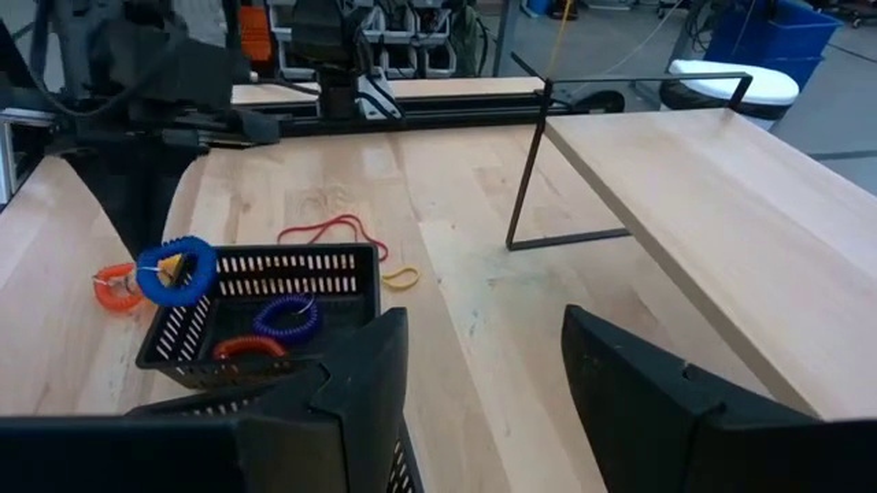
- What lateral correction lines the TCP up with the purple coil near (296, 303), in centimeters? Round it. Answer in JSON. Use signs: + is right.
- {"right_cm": -13}
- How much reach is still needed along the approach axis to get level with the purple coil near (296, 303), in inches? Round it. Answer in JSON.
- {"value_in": 10}
